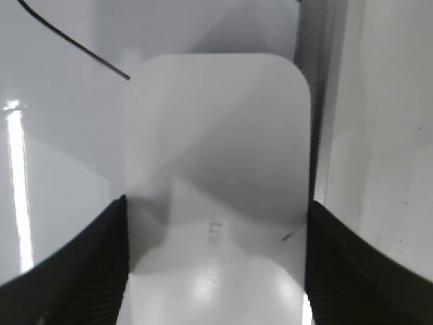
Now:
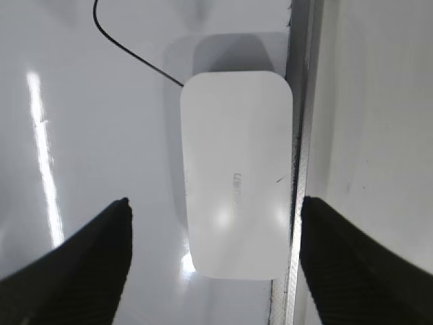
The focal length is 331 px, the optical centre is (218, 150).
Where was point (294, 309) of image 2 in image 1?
out of view
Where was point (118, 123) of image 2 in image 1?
[40, 139]
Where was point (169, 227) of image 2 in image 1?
hidden
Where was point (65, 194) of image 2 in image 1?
out of view
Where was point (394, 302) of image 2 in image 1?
on the gripper
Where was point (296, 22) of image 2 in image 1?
out of view
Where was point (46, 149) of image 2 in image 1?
out of view
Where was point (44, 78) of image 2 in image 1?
out of view
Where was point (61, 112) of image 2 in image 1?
out of view
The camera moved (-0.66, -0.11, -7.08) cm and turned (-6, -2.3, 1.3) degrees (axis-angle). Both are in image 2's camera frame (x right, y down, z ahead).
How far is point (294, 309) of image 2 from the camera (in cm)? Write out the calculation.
Match in image 1: out of view, so can't triangulate
Estimated depth ≈ 26.3 cm
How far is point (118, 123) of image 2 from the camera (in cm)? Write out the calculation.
Match in image 1: (40, 139)
Lens distortion: small
Without the rotation = (40, 139) rotated by (6, 2.3, -1.3) degrees = (55, 108)
Parallax in x = 55 - 118 = -63 px
Pixels from centre = 55 - 218 = -163 px
Depth = (focal length · move right - pixels from centre · move ahead) / parallax = (331 · (-0.66) - (-163) · (-7.08)) / (-63) = (-218.46 - 1154.04) / (-63) = -1372.5 / (-63) = 21.8 cm
